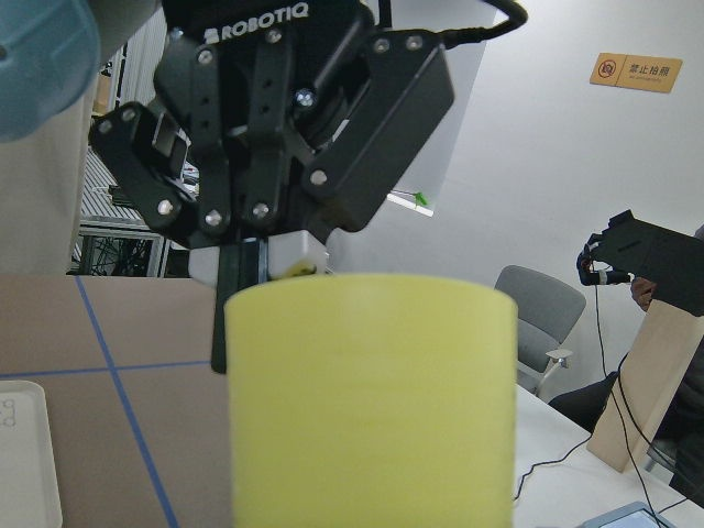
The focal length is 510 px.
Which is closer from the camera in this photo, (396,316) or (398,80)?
(396,316)

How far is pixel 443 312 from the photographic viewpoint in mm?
108

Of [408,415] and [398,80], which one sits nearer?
[408,415]

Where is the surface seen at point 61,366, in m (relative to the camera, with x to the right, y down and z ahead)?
(-0.466, 0.167, 0.809)

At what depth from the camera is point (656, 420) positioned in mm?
1154

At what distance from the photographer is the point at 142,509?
1.936 feet

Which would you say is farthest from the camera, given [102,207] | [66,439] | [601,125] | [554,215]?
[554,215]

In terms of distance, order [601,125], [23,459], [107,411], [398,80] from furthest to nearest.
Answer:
1. [601,125]
2. [107,411]
3. [23,459]
4. [398,80]

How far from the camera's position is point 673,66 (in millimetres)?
2321

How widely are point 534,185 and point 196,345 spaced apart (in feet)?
7.778

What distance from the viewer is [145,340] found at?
956mm

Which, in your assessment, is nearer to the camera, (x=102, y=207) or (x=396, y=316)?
(x=396, y=316)

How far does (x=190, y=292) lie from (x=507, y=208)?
2.224m

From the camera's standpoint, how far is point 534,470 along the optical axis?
3.547 feet

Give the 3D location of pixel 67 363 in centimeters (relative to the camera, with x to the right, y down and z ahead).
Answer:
(-46.1, 16.4, 82.0)

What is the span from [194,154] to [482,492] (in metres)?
0.135

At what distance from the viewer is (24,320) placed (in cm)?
90.6

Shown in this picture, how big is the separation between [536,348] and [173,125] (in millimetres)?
2448

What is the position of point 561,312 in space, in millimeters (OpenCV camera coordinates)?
(991, 241, 2421)

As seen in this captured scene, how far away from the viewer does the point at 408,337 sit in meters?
0.105

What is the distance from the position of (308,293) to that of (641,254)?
1242 mm

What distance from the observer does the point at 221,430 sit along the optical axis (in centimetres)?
76.4

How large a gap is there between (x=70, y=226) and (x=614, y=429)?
5.340ft
